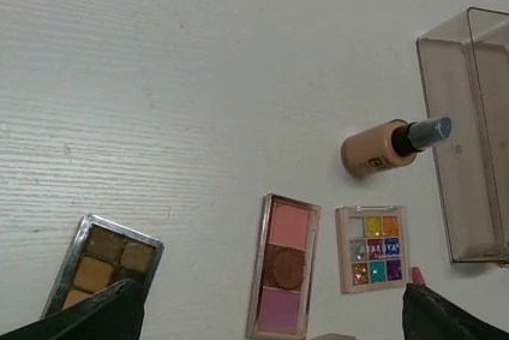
**Question:** With a dark bar growing down from the image's top, would the tan bottle at <390, 144> stay uncovered longer than the brown palette at <108, 252>?
**Answer:** No.

**Question:** Scanning the photo from the right edge inward, does the brown palette at <108, 252> show up earlier than the multicoloured palette at <370, 231>?
**Answer:** No.

**Question:** Moving the brown palette at <108, 252> which way, left or right, would make it more off-centre in the picture?
**Answer:** Left.

**Question:** If the camera image is displayed rotated a half-turn, which side, right or left, would the tan bottle at <390, 144> be on relative to the pink palette at <279, 309>?
**Answer:** Left.

**Question:** With the camera turned upside down around its lens axis, which side of the pink palette at <279, 309> would the multicoloured palette at <370, 231> be on, right or left?
**Answer:** Left.

